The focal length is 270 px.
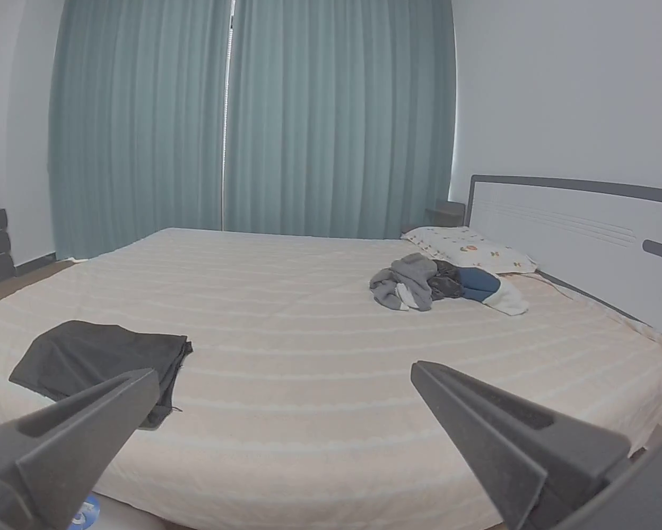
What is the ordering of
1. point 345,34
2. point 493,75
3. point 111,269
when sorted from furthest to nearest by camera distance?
point 345,34 → point 493,75 → point 111,269

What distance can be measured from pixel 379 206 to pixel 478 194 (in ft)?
2.24

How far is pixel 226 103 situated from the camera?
5.236ft

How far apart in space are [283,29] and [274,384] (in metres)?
2.10

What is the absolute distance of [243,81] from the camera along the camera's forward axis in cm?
156.4

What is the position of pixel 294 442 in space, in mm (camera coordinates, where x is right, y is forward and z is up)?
(-42, 352, -248)

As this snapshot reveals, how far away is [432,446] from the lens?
1.195 feet

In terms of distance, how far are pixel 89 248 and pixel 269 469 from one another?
2.46 meters

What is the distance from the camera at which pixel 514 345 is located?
0.64 m

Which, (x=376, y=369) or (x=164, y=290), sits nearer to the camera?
(x=376, y=369)

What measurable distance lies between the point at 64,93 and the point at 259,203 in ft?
6.47

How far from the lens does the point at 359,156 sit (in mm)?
1847

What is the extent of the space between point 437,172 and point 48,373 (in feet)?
7.51

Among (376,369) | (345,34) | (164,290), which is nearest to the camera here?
(376,369)

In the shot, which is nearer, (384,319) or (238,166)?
(384,319)

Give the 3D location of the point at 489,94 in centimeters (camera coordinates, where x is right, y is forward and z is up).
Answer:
(102.9, 143.5, 100.4)

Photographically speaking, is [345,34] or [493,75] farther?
[345,34]

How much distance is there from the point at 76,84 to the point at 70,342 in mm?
2387

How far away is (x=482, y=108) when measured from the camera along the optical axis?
1.53 metres

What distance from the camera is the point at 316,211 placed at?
6.335ft

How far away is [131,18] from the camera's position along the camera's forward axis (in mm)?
1239

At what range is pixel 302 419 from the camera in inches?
15.59

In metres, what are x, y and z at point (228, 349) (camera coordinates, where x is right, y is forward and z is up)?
(-0.205, 0.533, -0.177)
